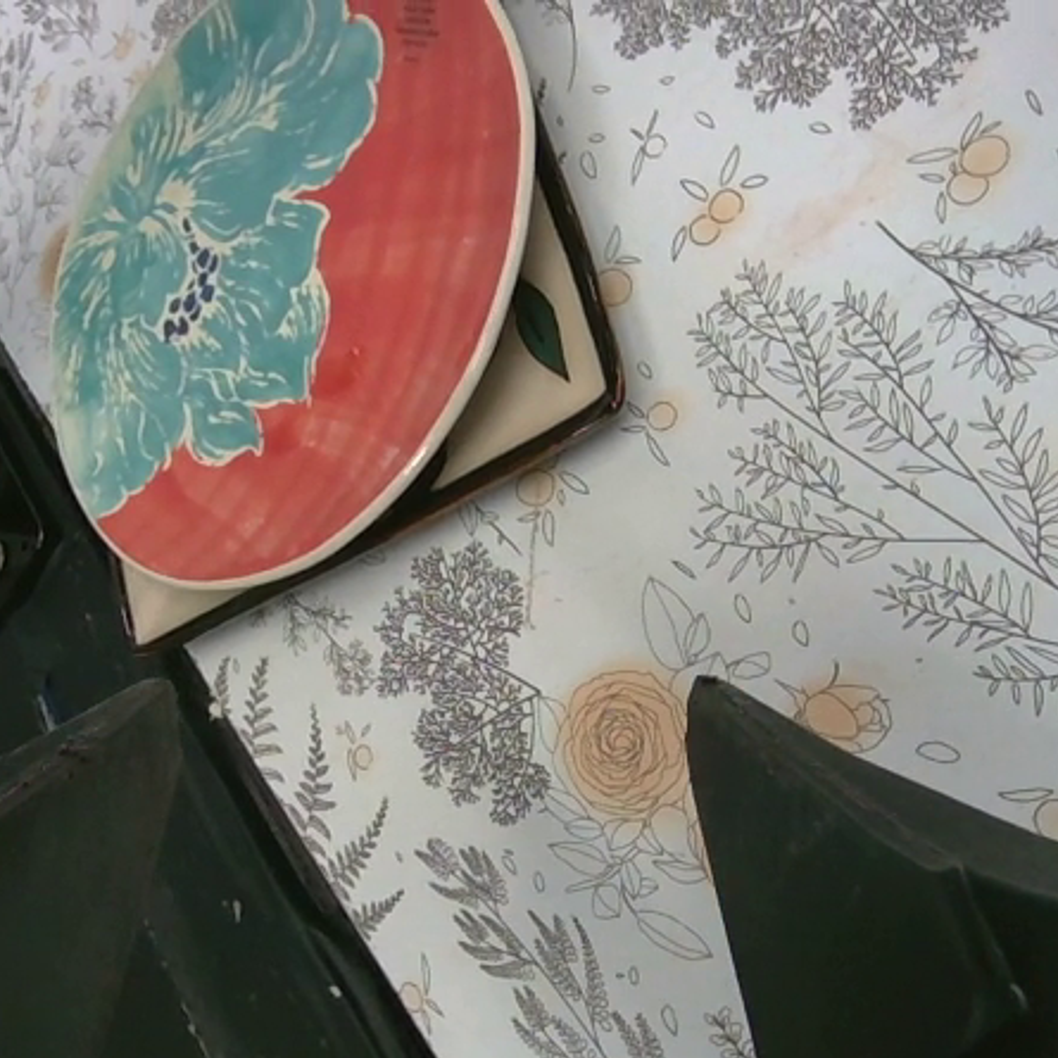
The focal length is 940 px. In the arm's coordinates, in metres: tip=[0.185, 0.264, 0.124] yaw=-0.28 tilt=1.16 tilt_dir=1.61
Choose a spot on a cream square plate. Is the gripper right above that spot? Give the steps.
Cream square plate: at (540, 381)
Where the gripper would land: (693, 723)
Error right in the image ≈ -0.032 m
Error up in the image ≈ 0.095 m
Image right, in the arm's axes = (cos(yaw), sin(yaw)) = (cos(-0.28), sin(-0.28)) = (0.961, -0.276)
Image up, in the arm's axes = (-sin(yaw), cos(yaw)) = (0.276, 0.961)
Move = error right · image right + error up · image up = -0.032 · (0.961, -0.276) + 0.095 · (0.276, 0.961) = (-0.005, 0.100) m
New position = tip + move = (0.185, 0.264) + (-0.005, 0.100) = (0.180, 0.364) m
Length of the move = √((-0.005)² + 0.100²) = 0.100 m
Lined up (within 0.02 m)? 0.100 ≥ 0.02, so no
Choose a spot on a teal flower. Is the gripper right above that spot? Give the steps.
Teal flower: at (298, 262)
Where the gripper would land: (693, 723)
Error right in the image ≈ -0.119 m
Error up in the image ≈ 0.155 m
Image right, in the arm's axes = (cos(yaw), sin(yaw)) = (cos(-0.28), sin(-0.28)) = (0.961, -0.276)
Image up, in the arm's axes = (-sin(yaw), cos(yaw)) = (0.276, 0.961)
Move = error right · image right + error up · image up = -0.119 · (0.961, -0.276) + 0.155 · (0.276, 0.961) = (-0.072, 0.182) m
New position = tip + move = (0.185, 0.264) + (-0.072, 0.182) = (0.113, 0.446) m
Length of the move = √((-0.072)² + 0.182²) = 0.196 m
Lined up (within 0.02 m)? 0.196 ≥ 0.02, so no
